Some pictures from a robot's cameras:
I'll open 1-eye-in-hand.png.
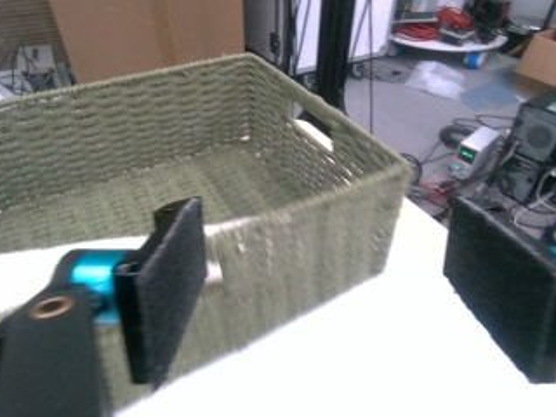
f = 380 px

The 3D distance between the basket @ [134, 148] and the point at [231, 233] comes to 0.260 metres.
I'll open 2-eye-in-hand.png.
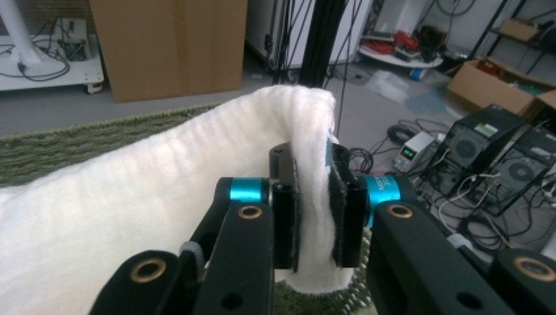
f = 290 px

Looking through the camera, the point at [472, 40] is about 2.561 metres away.
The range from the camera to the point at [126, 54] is 1.502 metres.
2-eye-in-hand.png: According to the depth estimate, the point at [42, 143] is 0.257 metres from the camera.
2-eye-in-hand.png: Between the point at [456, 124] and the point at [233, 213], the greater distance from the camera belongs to the point at [456, 124].
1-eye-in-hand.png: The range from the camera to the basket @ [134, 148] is 0.430 metres.
